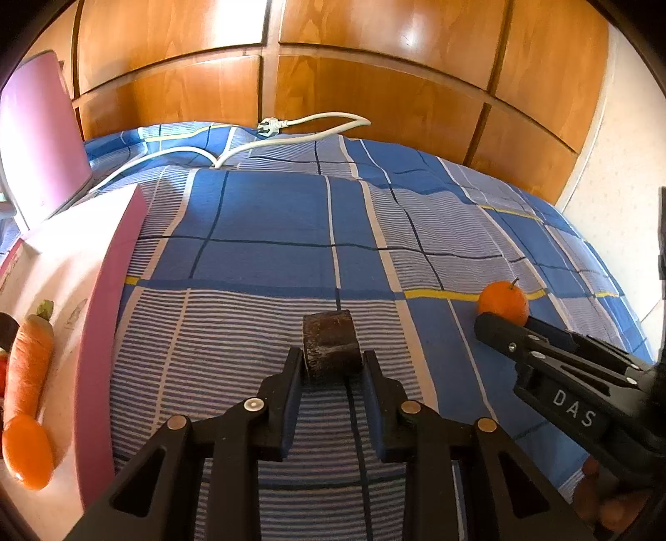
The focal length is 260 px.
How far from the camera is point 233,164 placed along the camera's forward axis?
256mm

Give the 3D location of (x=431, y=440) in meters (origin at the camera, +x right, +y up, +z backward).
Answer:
(0.029, -0.043, -0.060)

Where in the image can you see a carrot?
[29, 357]

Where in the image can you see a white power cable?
(298,139)

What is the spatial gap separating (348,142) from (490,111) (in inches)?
11.69

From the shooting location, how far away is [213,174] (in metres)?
0.207

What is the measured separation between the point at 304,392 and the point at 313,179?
200mm

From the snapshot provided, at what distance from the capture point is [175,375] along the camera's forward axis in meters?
0.104

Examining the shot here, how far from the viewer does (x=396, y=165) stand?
1.018ft

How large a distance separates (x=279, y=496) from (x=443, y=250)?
211mm

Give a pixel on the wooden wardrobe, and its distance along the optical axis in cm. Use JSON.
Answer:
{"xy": [333, 75], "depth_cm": 28.5}

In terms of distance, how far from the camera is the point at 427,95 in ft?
1.025

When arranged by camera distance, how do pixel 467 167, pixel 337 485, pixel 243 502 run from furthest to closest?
1. pixel 467 167
2. pixel 337 485
3. pixel 243 502

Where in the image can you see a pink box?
[104,300]

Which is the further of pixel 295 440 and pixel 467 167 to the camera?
pixel 467 167

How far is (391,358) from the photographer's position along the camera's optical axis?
0.131 m

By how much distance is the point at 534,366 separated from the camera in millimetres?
70

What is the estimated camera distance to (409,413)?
0.073m

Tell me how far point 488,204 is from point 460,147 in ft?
0.593

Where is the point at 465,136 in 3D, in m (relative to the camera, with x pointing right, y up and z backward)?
(0.253, 0.289, -0.369)

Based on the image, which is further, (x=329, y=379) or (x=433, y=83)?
(x=433, y=83)
